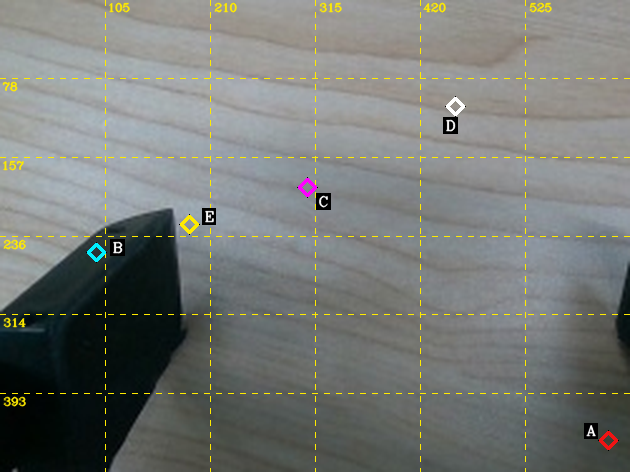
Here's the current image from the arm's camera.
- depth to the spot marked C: 4.5 inches
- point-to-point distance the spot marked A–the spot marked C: 2.8 inches
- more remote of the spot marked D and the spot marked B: the spot marked D
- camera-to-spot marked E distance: 4.4 inches
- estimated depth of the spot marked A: 3.5 inches
